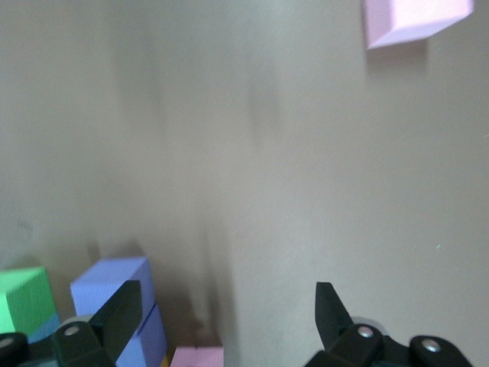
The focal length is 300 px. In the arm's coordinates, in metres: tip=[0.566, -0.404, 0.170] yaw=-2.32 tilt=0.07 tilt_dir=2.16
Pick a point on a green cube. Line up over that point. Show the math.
Green cube: pixel (26, 297)
Going straight down, the gripper lands at: (240, 216)
Error right in the picture ≈ -0.239 m
Error up in the picture ≈ -0.080 m
Picture right, in the arm's axes = (cos(yaw), sin(yaw)) = (cos(-2.32), sin(-2.32)) = (-0.681, -0.732)
Picture up, in the arm's axes = (-sin(yaw), cos(yaw)) = (0.732, -0.681)
Move = error right · picture right + error up · picture up = -0.239 · (-0.681, -0.732) + (-0.080) · (0.732, -0.681) = (0.104, 0.229) m
New position = tip + move = (0.566, -0.404) + (0.104, 0.229) = (0.670, -0.175) m
Distance to move = √(0.104² + 0.229²) = 0.252 m
Lined up already (within 0.02 m)? 0.252 ≥ 0.02, so no
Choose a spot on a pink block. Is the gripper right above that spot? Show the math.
Pink block: pixel (187, 355)
Going straight down, the gripper lands at: (240, 216)
Error right in the picture ≈ -0.072 m
Error up in the picture ≈ -0.182 m
Picture right, in the arm's axes = (cos(yaw), sin(yaw)) = (cos(-2.32), sin(-2.32)) = (-0.681, -0.732)
Picture up, in the arm's axes = (-sin(yaw), cos(yaw)) = (0.732, -0.681)
Move = error right · picture right + error up · picture up = -0.072 · (-0.681, -0.732) + (-0.182) · (0.732, -0.681) = (-0.084, 0.177) m
New position = tip + move = (0.566, -0.404) + (-0.084, 0.177) = (0.482, -0.227) m
Distance to move = √((-0.084)² + 0.177²) = 0.196 m
Lined up (within 0.02 m)? 0.196 ≥ 0.02, so no
